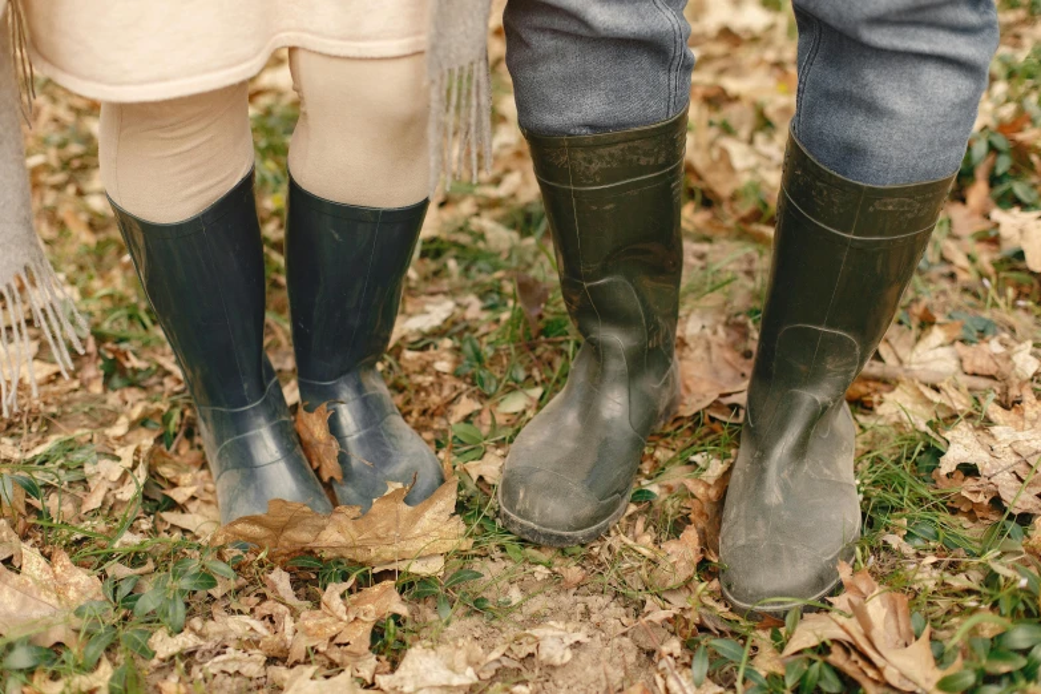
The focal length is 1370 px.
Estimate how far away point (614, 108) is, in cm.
119.5
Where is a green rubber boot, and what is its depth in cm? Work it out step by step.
Pixel: (815, 375)
Endpoints: (763, 610), (859, 184)
Apparent size = √((859 − 763)² + (610 − 184)²) = 437 px
Real size ≈ 40.0 cm
Distance = focal length × real size / apparent size = 1370 × 40.0 / 437 = 125.4 cm
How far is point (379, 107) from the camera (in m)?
1.16
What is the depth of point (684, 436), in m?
1.48
